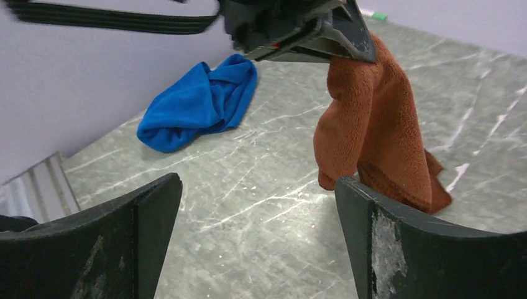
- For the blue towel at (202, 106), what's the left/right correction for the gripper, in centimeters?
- Left: 11cm
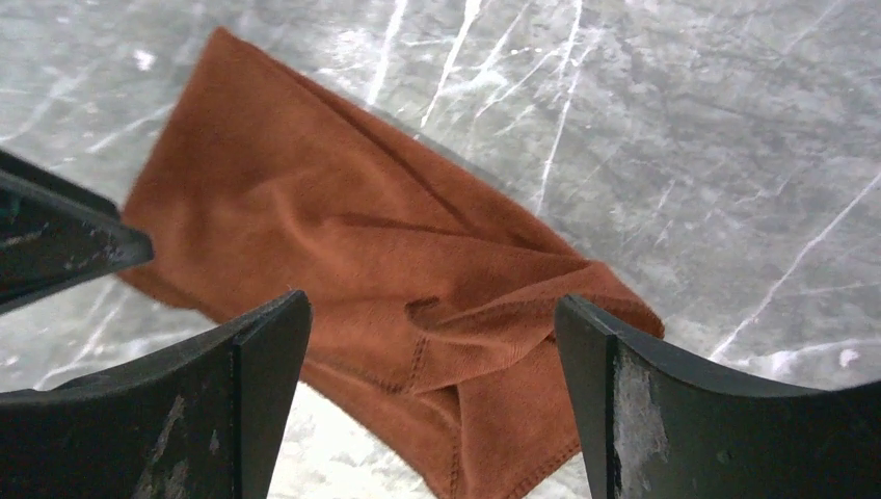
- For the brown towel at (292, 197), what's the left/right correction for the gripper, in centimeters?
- Left: 8cm
